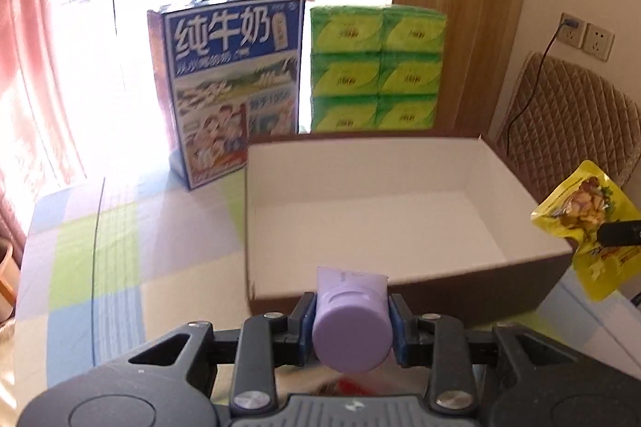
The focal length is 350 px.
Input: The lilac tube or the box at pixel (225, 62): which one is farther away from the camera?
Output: the box
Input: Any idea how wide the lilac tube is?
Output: 25 millimetres
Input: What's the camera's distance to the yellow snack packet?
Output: 239 millimetres
